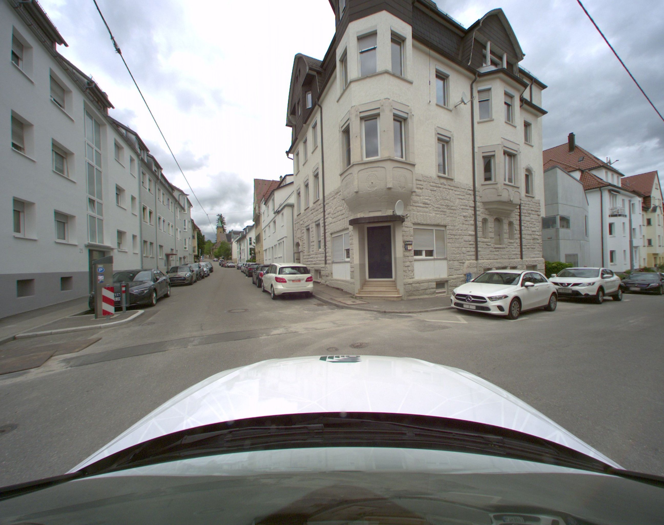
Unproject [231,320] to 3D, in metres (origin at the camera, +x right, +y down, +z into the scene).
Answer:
(-2.90, 1.61, 6.83)

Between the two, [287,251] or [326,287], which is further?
[287,251]

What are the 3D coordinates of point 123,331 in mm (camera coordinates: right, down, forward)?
(-5218, 1689, 6081)

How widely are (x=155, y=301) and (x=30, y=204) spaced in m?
5.25

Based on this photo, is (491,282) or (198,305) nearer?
(491,282)

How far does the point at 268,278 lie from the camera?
462 inches

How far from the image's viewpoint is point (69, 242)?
36.2 feet

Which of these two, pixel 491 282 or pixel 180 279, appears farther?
pixel 180 279

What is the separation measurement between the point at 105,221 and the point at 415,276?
1715 cm

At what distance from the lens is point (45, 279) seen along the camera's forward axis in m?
9.28

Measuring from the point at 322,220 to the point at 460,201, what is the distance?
24.3 ft

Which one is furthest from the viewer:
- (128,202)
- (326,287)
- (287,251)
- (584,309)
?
(287,251)

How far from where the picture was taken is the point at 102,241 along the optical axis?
13948mm

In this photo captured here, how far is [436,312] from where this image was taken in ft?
26.7

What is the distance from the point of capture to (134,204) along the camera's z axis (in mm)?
18255

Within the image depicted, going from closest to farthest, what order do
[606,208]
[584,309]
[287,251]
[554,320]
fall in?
1. [554,320]
2. [584,309]
3. [287,251]
4. [606,208]

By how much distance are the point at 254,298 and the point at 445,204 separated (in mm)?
9840

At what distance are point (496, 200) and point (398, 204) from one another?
6.83m

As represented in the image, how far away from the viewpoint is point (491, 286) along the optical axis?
7.62 meters

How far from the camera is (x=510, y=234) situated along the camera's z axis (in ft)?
49.1

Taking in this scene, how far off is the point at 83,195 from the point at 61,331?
913 cm

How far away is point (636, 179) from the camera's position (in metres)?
41.4

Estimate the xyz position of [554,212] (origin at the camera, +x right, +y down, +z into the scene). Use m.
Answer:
(18.44, -4.03, 21.06)
